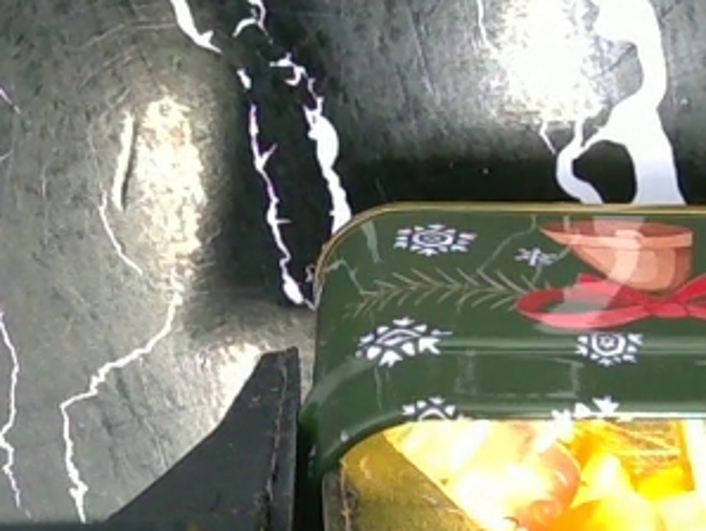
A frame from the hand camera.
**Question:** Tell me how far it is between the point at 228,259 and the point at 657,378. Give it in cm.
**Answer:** 8.3 cm

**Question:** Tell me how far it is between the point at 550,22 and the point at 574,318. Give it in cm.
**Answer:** 6.1 cm

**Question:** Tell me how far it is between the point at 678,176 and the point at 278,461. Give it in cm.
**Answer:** 9.3 cm

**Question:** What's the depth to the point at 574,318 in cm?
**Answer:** 10.8 cm

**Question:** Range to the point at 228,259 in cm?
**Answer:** 16.1 cm

